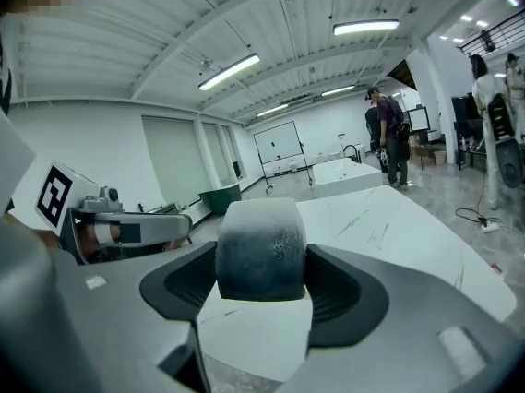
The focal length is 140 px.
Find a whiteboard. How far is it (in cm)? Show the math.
Pixel: (277, 143)
Edge pixels: (257, 148), (297, 137)
Span in the image = sqrt((297 - 257)^2 + (148 - 137)^2) = 41 px
Real span: about 115.6 cm
Depth = focal length * real span / span in the image = 140 * 115.6 / 41 = 394.7 cm
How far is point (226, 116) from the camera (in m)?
4.534
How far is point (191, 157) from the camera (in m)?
3.405
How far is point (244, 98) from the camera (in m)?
3.789
